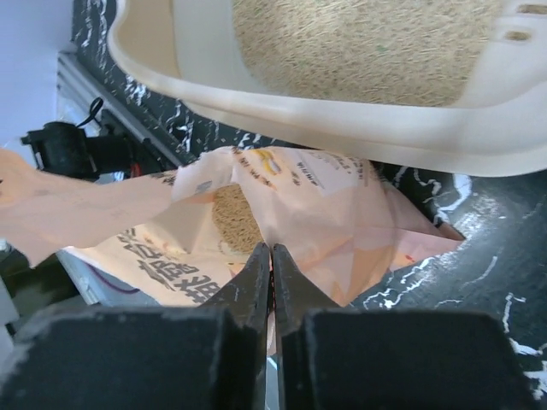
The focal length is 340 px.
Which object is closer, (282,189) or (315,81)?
(282,189)

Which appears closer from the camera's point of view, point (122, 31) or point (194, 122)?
point (122, 31)

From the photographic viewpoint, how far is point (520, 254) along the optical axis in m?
0.257

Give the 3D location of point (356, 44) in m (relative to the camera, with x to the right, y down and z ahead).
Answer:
(0.069, -0.141, 0.285)

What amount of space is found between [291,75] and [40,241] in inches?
11.05

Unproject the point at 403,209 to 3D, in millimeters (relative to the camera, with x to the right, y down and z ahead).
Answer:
(105, 1, 276)

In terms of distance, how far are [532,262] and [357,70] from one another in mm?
210

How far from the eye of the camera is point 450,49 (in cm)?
24.8

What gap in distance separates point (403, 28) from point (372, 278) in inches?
7.67

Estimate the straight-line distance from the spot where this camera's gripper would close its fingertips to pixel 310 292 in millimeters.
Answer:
60

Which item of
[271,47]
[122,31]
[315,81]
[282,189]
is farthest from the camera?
[271,47]

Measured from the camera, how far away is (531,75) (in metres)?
0.158

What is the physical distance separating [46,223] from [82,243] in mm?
22

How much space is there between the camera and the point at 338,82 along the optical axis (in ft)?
1.022

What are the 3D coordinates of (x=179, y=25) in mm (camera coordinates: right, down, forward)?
(-96, -181, 327)

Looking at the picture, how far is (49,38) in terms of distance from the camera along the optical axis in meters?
0.648

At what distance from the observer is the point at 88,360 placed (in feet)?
0.101

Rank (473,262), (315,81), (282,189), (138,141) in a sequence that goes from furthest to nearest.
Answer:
(138,141), (315,81), (473,262), (282,189)

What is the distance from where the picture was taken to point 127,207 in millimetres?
163

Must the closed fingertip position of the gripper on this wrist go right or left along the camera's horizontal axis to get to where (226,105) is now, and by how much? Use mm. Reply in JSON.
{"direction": "left", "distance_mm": 31}

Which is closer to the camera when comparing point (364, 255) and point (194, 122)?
point (364, 255)

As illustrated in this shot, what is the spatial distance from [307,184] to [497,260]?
18.9 centimetres

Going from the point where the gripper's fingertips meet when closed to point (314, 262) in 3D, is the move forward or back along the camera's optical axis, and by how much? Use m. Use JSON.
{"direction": "forward", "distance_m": 0.019}

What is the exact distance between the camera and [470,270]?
282 millimetres

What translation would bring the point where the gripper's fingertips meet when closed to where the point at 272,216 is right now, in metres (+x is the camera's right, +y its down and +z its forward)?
(0.000, -0.016, 0.009)

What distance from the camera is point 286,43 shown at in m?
0.334

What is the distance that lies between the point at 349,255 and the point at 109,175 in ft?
1.979
